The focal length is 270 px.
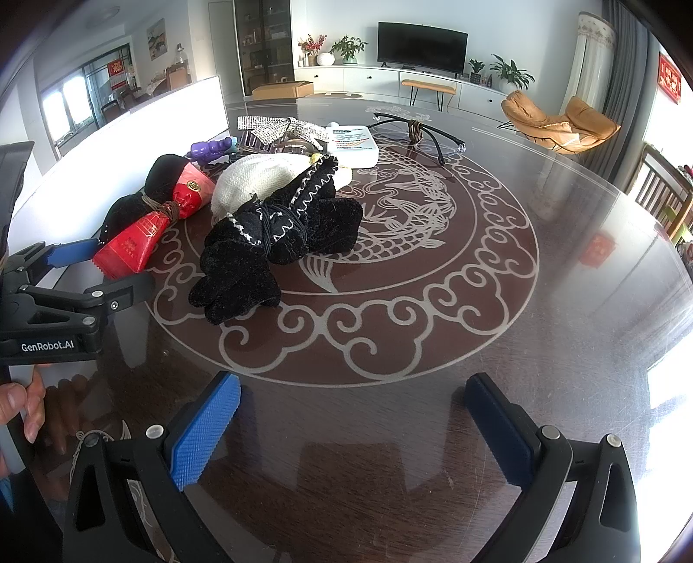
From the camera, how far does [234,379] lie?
10.0 centimetres

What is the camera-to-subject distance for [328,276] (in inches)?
5.84

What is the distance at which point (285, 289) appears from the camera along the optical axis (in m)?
0.14

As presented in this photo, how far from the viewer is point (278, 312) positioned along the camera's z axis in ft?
0.44

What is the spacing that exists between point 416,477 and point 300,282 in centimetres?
11.3

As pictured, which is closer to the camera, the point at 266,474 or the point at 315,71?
the point at 266,474

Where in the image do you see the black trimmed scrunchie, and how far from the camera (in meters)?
(277, 238), 0.120 meters

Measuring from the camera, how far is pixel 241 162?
0.14 metres

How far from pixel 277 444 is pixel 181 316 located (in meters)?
0.09

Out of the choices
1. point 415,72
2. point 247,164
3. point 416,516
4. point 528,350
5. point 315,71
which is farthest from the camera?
point 315,71

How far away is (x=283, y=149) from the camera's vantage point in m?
0.18

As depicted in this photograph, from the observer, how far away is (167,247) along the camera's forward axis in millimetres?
167

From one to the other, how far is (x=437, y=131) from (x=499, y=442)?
283 millimetres

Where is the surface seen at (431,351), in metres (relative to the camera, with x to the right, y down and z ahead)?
(0.038, 0.026, 0.121)

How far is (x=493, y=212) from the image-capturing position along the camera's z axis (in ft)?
0.62

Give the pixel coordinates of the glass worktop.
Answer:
[562,303]

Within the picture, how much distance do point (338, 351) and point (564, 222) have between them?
248mm

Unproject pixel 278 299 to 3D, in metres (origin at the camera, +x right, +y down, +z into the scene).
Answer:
(-0.036, 0.001, 0.132)

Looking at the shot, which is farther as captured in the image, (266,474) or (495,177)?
(495,177)
